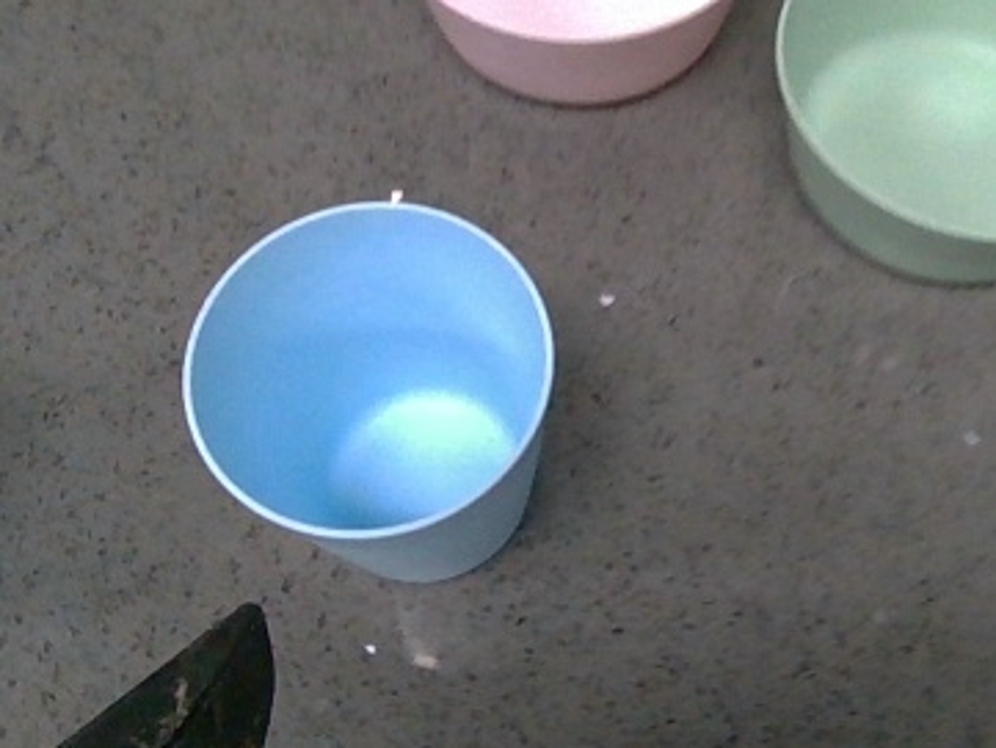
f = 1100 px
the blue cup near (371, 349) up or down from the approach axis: down
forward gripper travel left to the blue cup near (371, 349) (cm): 17.2
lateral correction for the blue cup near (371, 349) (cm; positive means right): -7.1
